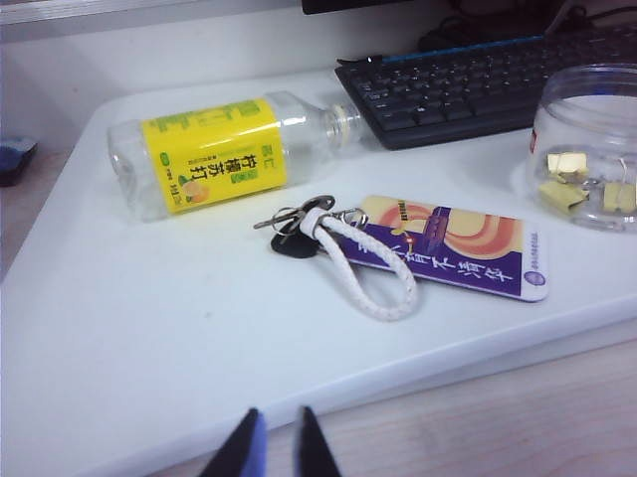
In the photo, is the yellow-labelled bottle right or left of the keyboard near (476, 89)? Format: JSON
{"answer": "left"}

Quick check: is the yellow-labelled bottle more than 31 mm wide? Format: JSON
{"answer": true}

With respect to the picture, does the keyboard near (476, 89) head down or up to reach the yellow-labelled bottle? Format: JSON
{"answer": "down"}

